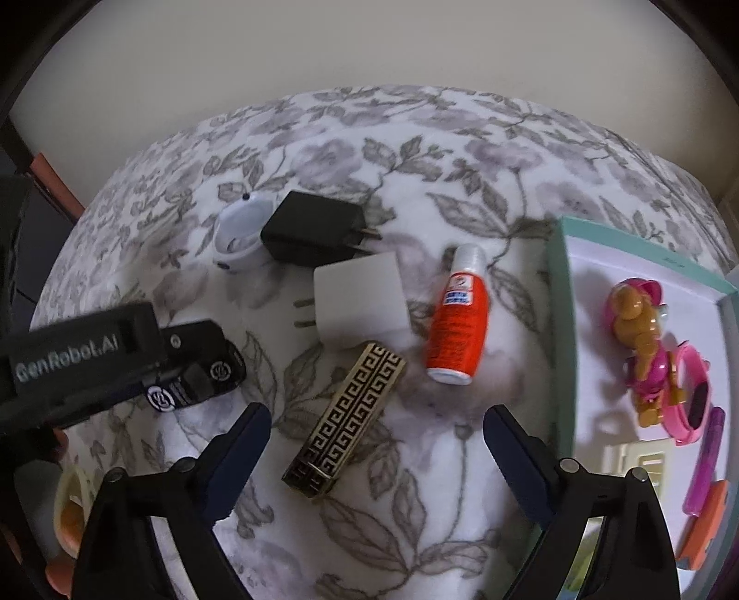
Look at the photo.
What depth would a depth sensor at the camera report for the gold-patterned black bar @ (346,415)?
1. 12 centimetres
2. 25 centimetres
1. 12 centimetres

Identify whichever of point (488,513) and point (322,113) lies farther from the camera.
1. point (488,513)
2. point (322,113)
2. point (322,113)

What's the camera's distance to the tray @ (561,323)?
1. 4 centimetres
2. 12 centimetres
3. 7 centimetres
4. 2 centimetres
2. 12 centimetres

Of point (614,376) and point (239,341), which sits deeper in the scene?
1. point (239,341)
2. point (614,376)
1. point (239,341)

From the camera, how far is point (160,441)?
1. 134 centimetres
2. 63 centimetres
3. 14 centimetres
4. 30 centimetres
3. 14 centimetres

